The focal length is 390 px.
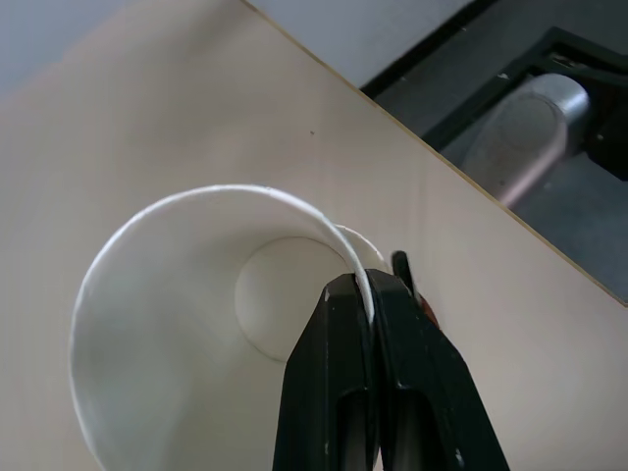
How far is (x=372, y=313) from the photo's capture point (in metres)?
0.073

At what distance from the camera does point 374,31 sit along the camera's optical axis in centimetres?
87.3

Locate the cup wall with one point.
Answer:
(186, 324)

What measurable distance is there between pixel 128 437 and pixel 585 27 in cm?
118.1

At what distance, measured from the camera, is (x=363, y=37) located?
872 mm

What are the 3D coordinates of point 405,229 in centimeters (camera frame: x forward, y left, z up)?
(28.2, -6.6, 0.6)

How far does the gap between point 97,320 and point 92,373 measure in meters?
0.012

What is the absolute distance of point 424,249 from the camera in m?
0.273

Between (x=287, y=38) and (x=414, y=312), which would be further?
(x=287, y=38)

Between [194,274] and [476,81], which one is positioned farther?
[476,81]

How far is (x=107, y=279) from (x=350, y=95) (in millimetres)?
288

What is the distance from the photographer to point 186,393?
11.3 cm

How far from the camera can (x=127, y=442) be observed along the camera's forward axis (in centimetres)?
8.8

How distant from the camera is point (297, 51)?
367 millimetres

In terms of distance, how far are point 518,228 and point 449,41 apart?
859 mm

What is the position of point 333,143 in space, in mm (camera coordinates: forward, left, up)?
(323, -15, 78)

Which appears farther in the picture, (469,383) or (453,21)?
(453,21)

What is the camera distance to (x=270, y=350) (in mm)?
151
